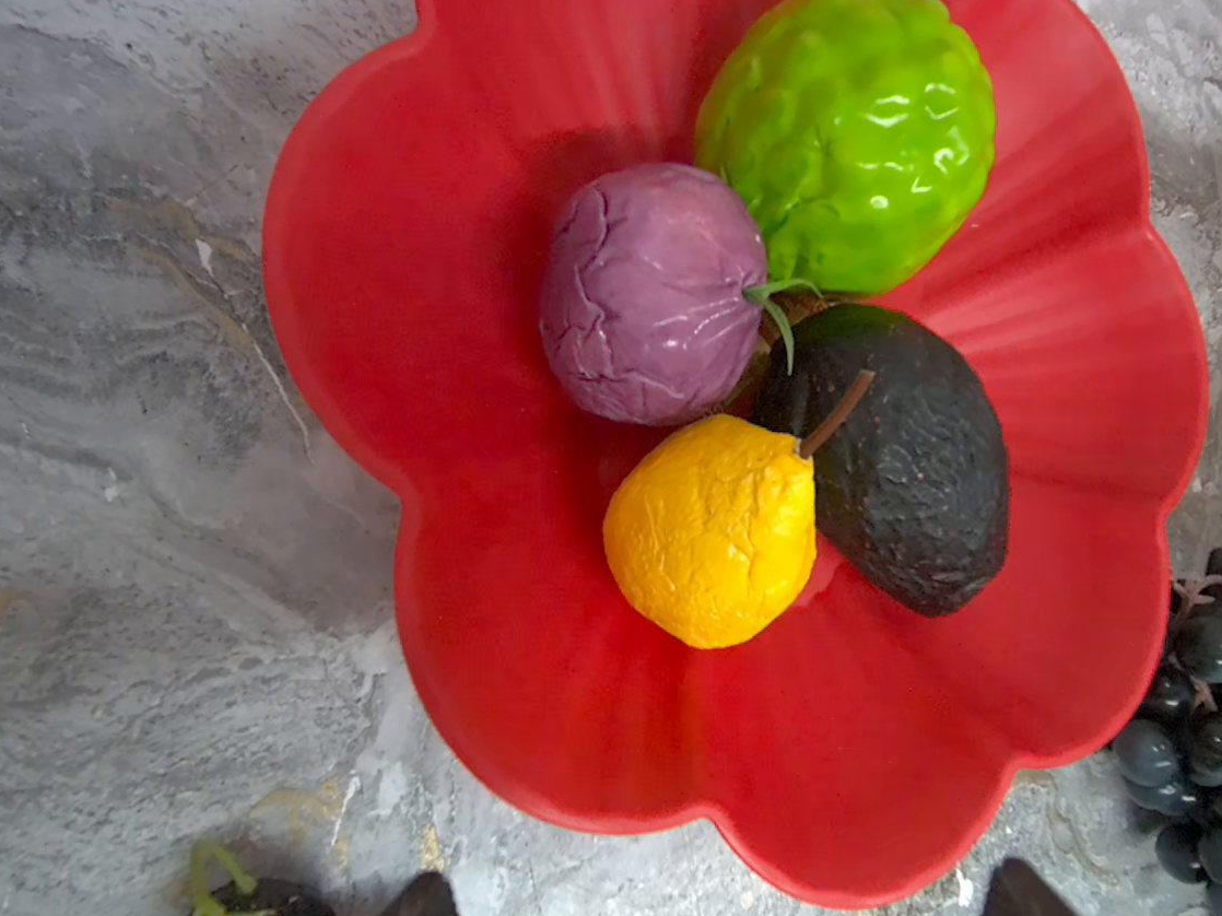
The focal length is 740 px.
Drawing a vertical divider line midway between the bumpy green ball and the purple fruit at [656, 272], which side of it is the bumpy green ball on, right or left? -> Right.
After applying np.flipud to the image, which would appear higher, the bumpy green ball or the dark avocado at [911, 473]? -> The dark avocado.
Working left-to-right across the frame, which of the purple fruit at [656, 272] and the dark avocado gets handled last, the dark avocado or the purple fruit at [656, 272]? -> The dark avocado.
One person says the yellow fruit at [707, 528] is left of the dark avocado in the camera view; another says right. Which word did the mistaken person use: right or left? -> Right.
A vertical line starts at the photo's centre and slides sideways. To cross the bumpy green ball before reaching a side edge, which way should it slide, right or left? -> Right.
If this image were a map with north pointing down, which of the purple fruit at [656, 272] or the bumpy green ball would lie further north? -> The purple fruit.
